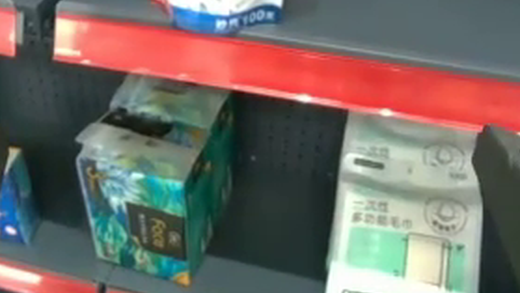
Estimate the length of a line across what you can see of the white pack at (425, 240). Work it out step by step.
Actual span ≈ 17.0 cm
Edges: (332, 228), (480, 247)
Span in the image = √((480 − 332)² + (247 − 228)²) = 149 px
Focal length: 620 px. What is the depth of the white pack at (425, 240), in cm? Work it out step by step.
Distance from the camera = focal length × actual span ÷ span in the image = 620 × 17.0 ÷ 149 = 70.7 cm
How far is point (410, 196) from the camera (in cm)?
72.9
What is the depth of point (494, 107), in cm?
44.4
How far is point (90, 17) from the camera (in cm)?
50.2
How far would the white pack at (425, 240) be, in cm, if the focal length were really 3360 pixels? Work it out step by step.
Distance from the camera = focal length × actual span ÷ span in the image = 3360 × 17.0 ÷ 149 = 383.4 cm
